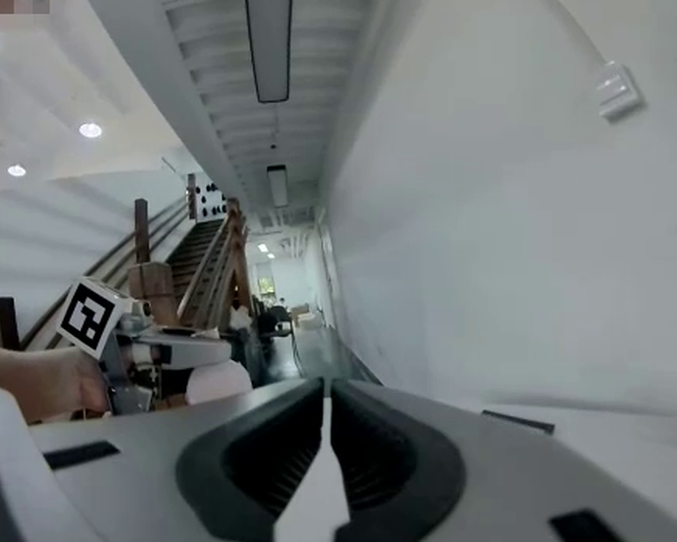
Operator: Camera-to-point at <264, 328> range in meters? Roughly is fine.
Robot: around 3.5 m
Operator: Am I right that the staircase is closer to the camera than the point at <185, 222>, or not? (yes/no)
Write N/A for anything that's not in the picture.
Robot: yes
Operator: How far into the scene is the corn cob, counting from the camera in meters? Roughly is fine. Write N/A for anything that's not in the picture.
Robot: N/A
